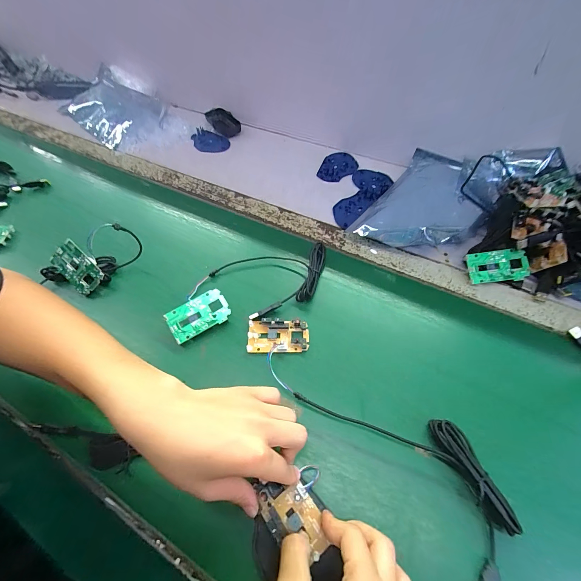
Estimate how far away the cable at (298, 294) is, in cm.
40.3
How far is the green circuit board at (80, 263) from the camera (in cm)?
40.8
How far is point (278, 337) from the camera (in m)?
0.36
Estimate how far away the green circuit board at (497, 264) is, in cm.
39.8
